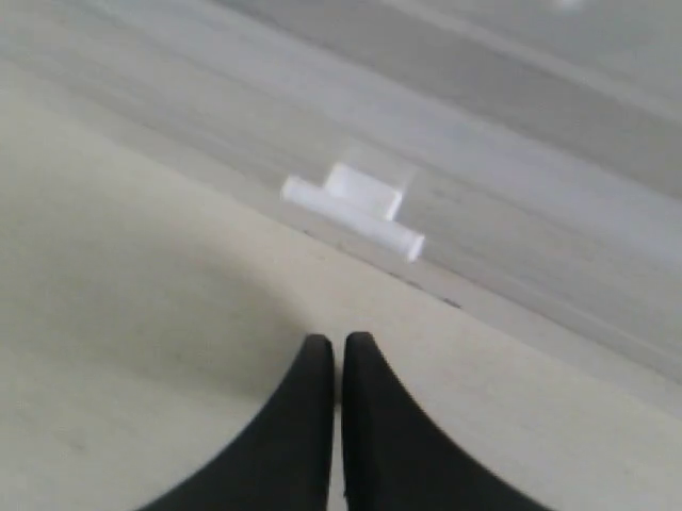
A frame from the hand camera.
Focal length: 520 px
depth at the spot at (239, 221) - 14.4 cm
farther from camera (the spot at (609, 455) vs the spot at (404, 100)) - the spot at (609, 455)
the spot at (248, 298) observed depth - 13.7 cm
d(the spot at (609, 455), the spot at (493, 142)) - 9.8 cm
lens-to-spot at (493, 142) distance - 6.9 cm
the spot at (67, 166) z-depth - 14.8 cm
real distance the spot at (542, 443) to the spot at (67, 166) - 14.4 cm
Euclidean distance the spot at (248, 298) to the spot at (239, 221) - 2.1 cm
